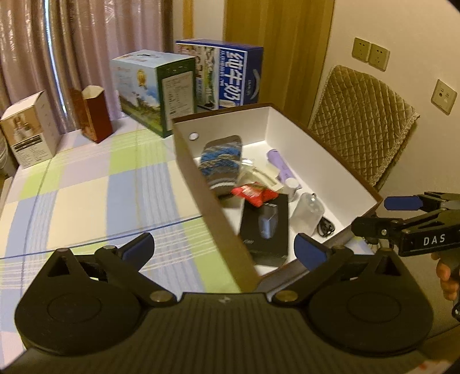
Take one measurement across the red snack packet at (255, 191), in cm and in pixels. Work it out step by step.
Physical size ≈ 3.8 cm
Endpoints: (249, 203), (260, 183)
Size in the image = √((260 - 249)² + (203 - 183)²) = 23 px
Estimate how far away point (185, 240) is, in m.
0.352
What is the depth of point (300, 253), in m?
0.120
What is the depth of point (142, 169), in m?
0.467
